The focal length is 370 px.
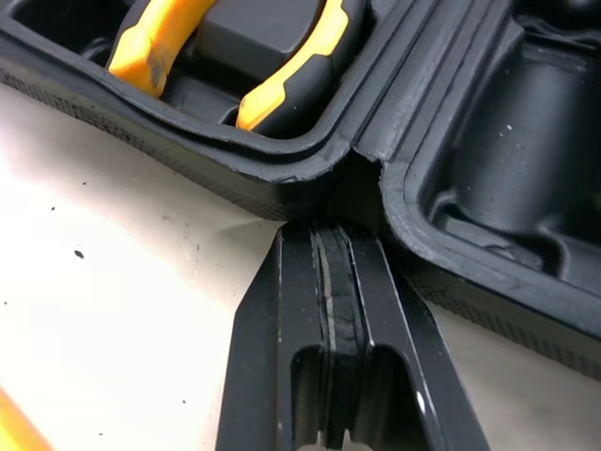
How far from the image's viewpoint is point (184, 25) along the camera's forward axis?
0.316 feet

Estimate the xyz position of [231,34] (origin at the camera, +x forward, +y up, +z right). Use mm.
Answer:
(94, 49, -18)

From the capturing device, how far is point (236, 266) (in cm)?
9.8

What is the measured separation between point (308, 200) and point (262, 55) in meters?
0.043

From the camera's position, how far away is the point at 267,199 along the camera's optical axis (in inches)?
2.99

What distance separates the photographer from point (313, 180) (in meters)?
0.068

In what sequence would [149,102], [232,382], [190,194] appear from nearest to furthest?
[232,382], [149,102], [190,194]

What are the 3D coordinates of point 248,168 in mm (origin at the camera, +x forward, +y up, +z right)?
(68, 10, -10)

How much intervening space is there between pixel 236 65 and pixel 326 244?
57 mm

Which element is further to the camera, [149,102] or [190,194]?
[190,194]

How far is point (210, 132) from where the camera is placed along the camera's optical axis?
6.9 cm

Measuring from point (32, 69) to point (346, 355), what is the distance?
90 mm

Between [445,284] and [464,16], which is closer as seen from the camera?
[445,284]

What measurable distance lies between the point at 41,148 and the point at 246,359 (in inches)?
4.02

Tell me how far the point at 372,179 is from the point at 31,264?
3.68 inches

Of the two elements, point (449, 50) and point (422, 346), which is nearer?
point (422, 346)

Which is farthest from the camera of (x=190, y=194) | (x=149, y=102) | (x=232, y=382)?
(x=190, y=194)

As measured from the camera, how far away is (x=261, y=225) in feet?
0.333

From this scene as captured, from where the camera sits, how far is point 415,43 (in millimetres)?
87

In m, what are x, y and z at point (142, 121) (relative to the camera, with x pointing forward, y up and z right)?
(0.072, 0.020, -0.031)

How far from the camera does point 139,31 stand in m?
0.088

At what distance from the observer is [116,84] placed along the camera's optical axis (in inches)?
2.92

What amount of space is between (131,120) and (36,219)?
0.182 feet
